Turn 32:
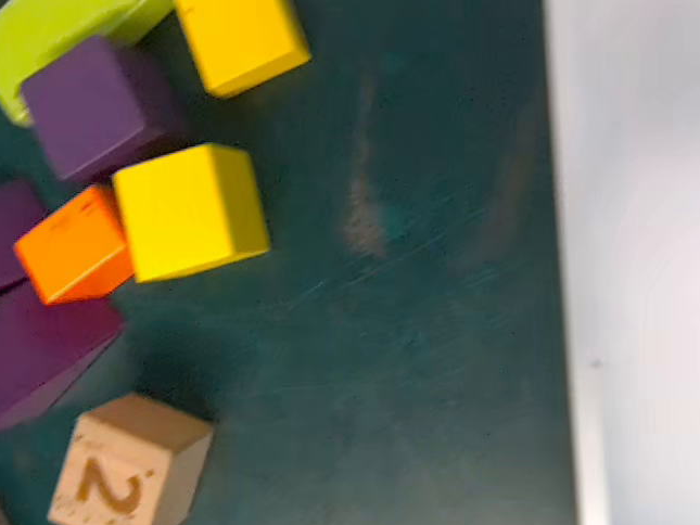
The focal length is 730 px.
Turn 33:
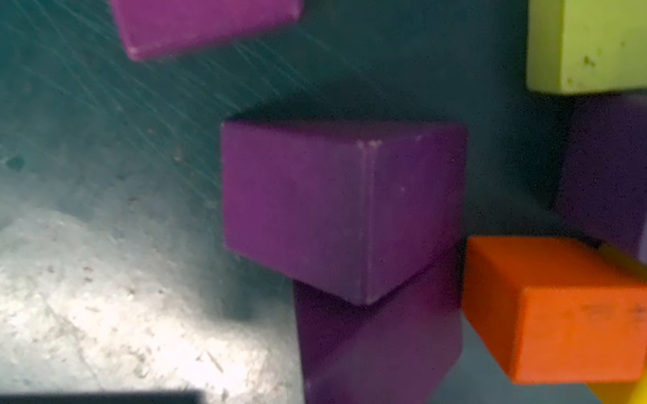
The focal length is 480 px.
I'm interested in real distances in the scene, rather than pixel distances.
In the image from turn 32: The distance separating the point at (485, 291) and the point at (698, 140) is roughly 7.4 centimeters.
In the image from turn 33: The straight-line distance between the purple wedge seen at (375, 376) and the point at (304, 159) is 4.2 centimeters.
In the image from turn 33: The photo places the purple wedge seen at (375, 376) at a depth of 9.6 centimeters.
